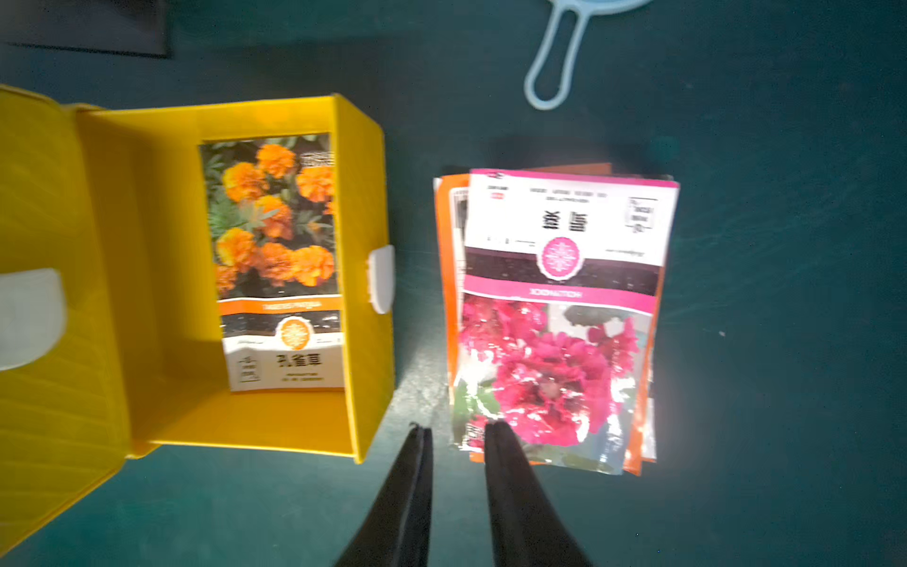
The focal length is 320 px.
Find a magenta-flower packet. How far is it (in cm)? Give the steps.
Location: (565, 241)
Edges: (541, 461), (575, 175)
Span in pixels = sqrt((575 - 541)^2 + (461 - 175)^2) = 288 px
True span: about 16.1 cm
Distance = focal length * true span / span in pixels = 320 * 16.1 / 288 = 17.9 cm
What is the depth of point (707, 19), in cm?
18.2
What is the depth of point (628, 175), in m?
0.20
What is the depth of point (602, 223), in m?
0.17
